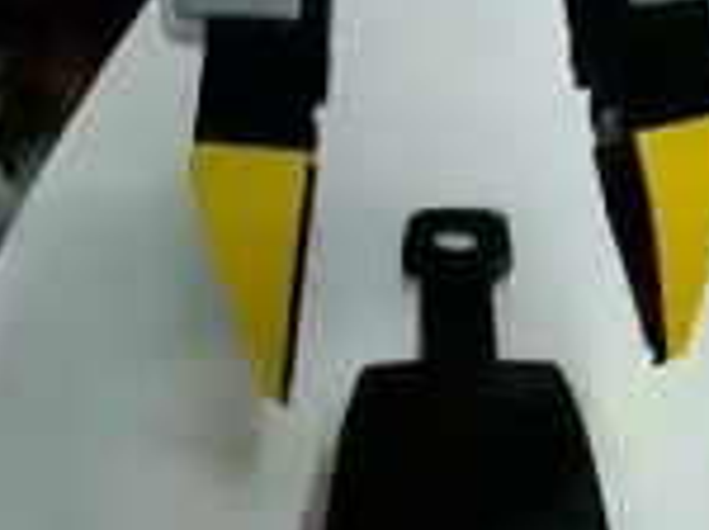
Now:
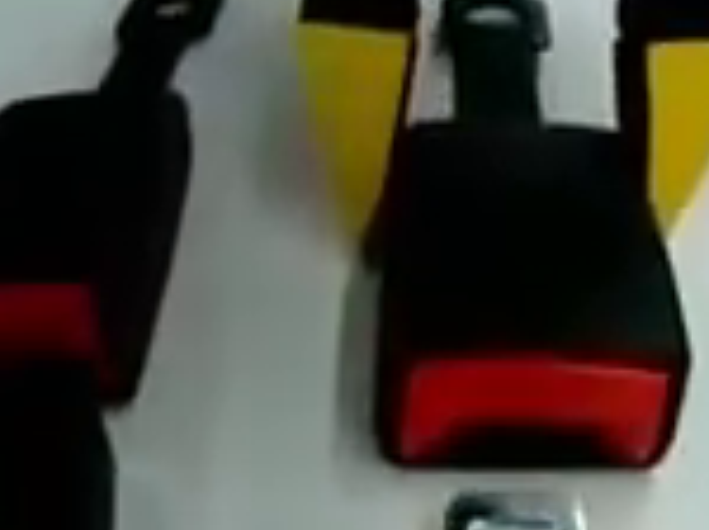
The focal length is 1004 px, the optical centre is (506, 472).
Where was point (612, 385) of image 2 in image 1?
out of view
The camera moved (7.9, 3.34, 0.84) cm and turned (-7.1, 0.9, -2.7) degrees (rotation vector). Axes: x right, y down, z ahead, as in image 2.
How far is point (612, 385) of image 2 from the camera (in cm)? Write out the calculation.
Match in image 1: out of view, so can't triangulate
Estimated depth ≈ 16.0 cm
